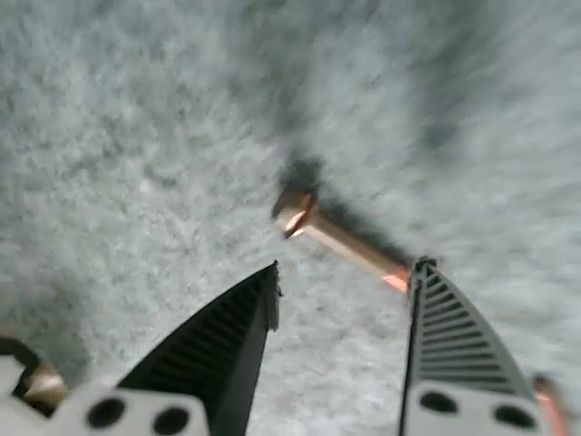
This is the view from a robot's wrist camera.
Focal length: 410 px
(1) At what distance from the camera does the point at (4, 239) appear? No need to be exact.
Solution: 7 in.
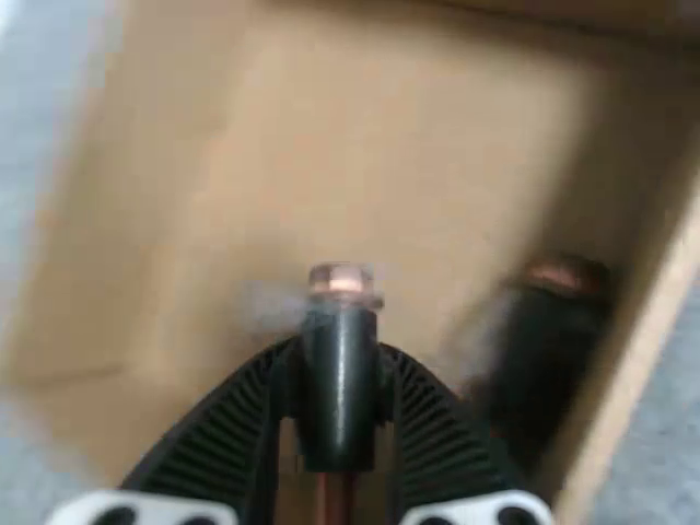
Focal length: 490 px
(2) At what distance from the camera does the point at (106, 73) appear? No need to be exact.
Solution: 6 in.
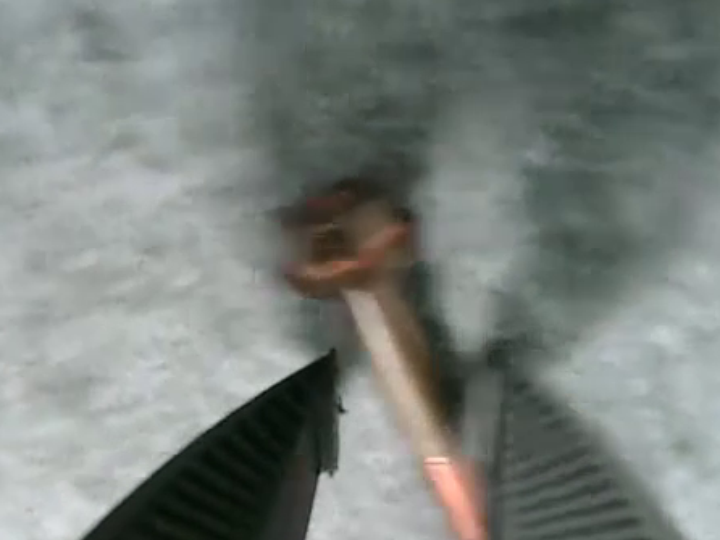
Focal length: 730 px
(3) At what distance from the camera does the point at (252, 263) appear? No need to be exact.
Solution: 4 in.
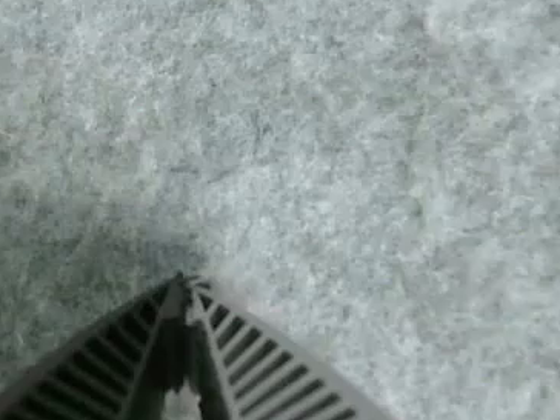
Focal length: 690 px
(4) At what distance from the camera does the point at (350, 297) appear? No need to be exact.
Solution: 5 in.
